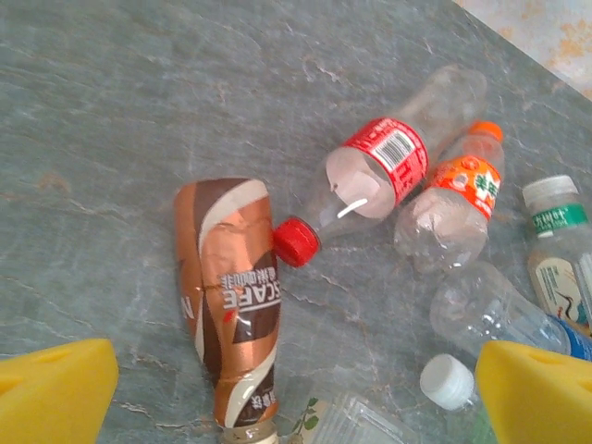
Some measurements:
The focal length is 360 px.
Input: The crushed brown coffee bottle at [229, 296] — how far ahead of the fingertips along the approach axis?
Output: The crushed brown coffee bottle at [229, 296]: 0.086 m.
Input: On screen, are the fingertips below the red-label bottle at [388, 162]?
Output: Yes.
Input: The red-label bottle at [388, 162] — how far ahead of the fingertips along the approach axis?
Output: The red-label bottle at [388, 162]: 0.172 m.
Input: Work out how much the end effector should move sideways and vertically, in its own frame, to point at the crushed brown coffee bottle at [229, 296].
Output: Shift 0.035 m left and 0.047 m down.
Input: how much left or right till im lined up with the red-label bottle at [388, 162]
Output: 0.062 m right or so.
